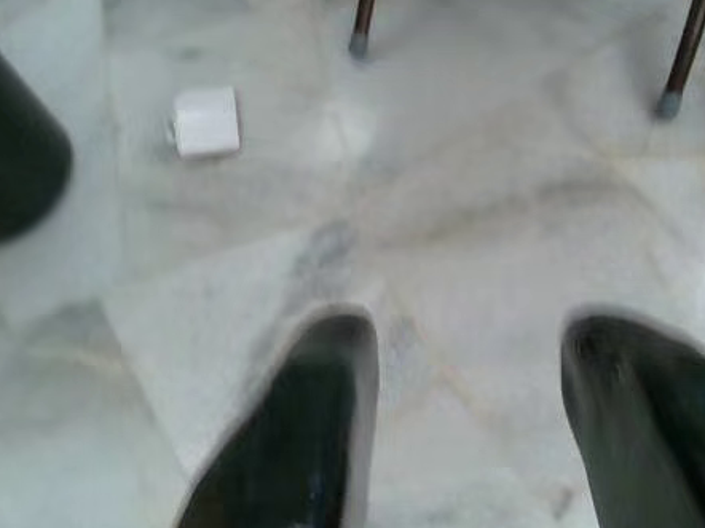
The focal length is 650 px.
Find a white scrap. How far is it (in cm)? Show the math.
Pixel: (206, 122)
Edges: (202, 86), (208, 155)
Size in the image = √((208 - 202)² + (155 - 86)²) = 69 px
True size ≈ 9.2 cm
Distance from the camera = focal length × true size / size in the image = 650 × 9.2 / 69 = 86.7 cm
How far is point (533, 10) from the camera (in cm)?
85.8
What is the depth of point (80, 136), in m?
0.887
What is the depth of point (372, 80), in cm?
86.3
